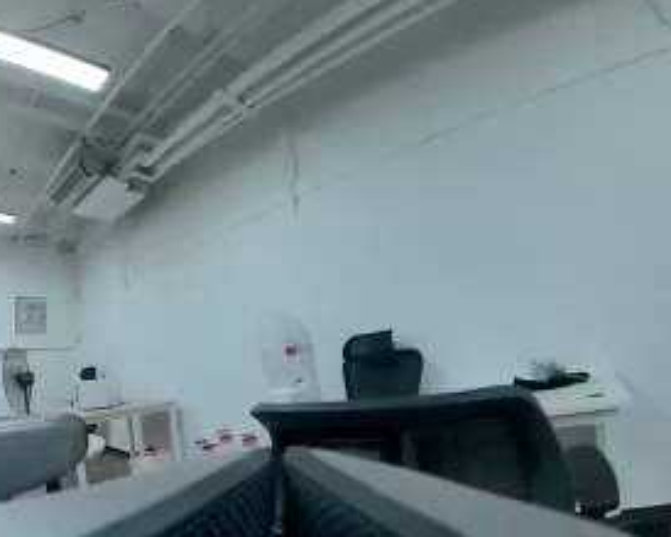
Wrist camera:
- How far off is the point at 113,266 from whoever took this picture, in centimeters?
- Approx. 404.6 centimeters.
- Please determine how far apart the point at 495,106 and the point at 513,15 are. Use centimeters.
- Approx. 64.7 centimeters.
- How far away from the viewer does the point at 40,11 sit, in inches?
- Approx. 70.7 inches.
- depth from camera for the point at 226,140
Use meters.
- Approx. 3.145 meters.
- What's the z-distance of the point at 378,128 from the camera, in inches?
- Approx. 92.2 inches.
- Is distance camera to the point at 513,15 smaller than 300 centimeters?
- Yep.
